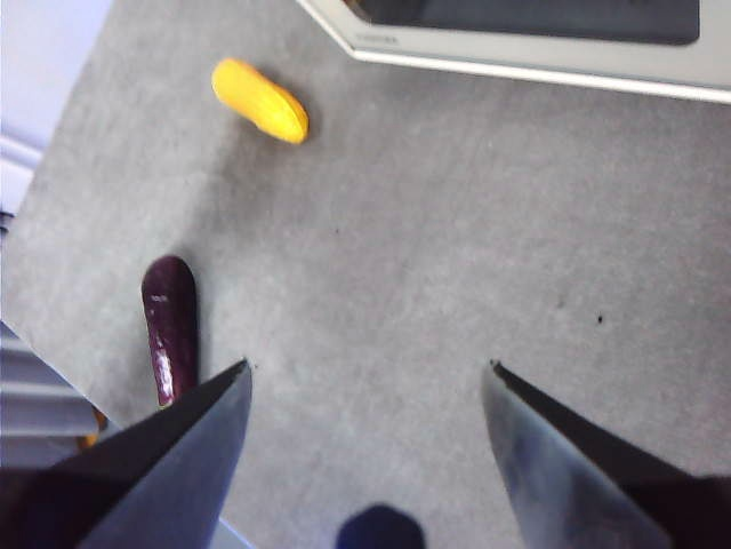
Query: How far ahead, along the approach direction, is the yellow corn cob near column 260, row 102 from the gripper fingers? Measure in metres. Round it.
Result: about 0.37 metres
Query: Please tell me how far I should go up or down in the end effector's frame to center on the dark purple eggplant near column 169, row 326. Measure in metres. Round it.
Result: down 0.14 metres
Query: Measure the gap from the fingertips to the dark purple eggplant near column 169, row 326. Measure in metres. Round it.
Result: about 0.37 metres
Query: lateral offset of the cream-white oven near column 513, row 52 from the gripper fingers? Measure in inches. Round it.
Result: right 3 inches
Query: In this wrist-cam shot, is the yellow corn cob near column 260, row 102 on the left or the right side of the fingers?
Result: left
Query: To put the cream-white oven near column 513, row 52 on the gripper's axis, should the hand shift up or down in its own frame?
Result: up
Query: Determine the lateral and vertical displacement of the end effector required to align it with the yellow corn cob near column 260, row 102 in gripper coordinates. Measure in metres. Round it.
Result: left 0.10 metres, up 0.05 metres
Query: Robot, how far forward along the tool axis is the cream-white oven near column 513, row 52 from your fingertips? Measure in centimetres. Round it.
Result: about 24 centimetres
